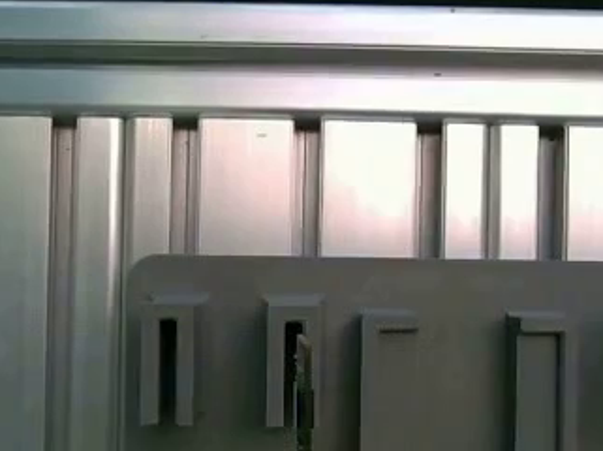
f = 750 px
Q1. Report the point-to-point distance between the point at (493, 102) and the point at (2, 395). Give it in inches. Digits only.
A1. 7.2

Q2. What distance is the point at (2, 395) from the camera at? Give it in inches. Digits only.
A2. 9.1

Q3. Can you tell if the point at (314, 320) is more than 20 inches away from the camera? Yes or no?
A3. No.

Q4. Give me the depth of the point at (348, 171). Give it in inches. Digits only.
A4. 9.6

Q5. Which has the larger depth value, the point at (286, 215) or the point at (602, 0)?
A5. point at (602, 0)

